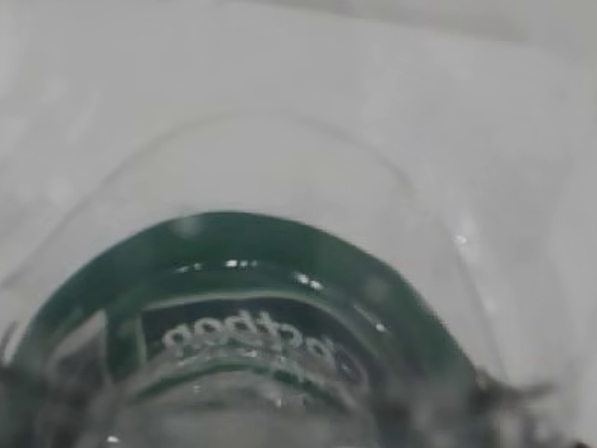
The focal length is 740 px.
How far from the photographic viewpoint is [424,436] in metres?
0.100

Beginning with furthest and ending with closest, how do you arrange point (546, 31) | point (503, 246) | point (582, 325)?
point (546, 31), point (503, 246), point (582, 325)

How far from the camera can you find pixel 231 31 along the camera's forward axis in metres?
0.360

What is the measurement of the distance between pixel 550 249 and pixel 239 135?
0.124m

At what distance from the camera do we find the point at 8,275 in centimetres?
22.2

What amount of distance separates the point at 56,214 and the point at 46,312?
0.171ft

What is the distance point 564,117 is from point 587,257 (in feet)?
0.317

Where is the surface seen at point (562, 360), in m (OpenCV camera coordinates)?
(0.071, 0.036, 0.211)

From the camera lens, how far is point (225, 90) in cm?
32.4

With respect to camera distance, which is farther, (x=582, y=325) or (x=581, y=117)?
(x=581, y=117)

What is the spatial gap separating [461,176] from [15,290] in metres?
0.165

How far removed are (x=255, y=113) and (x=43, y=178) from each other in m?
0.095

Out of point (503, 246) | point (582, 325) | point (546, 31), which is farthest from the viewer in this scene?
point (546, 31)

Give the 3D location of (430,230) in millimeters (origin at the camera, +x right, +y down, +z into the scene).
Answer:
(45, 2, 263)

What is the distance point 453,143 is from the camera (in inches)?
11.94

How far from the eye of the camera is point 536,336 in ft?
0.725

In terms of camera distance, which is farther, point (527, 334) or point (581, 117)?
point (581, 117)

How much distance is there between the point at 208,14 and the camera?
371 millimetres

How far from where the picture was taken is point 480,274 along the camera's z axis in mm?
247

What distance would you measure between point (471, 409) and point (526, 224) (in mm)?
182

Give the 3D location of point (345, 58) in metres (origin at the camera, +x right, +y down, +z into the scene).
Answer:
(0.022, -0.078, 0.349)

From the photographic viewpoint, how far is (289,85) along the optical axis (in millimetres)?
331

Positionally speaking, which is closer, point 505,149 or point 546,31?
point 505,149
